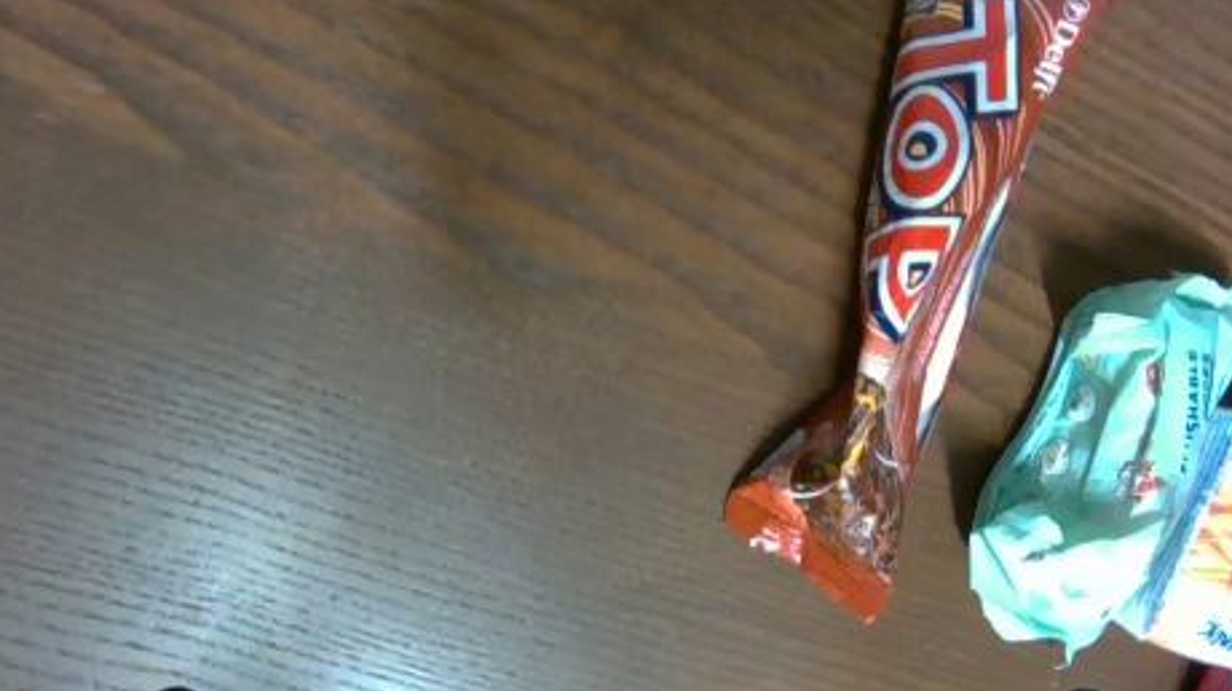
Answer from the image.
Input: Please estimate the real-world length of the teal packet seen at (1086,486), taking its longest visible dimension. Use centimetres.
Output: 11.4 centimeters.
